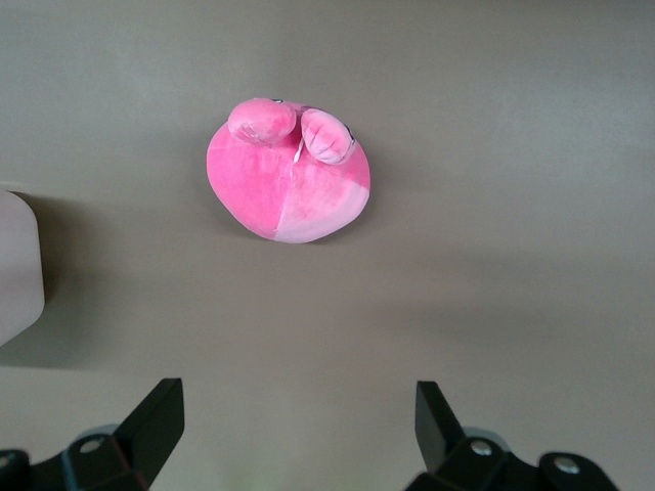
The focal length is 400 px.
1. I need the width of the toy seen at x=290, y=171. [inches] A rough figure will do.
7 in
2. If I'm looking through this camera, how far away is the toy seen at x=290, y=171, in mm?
379 mm
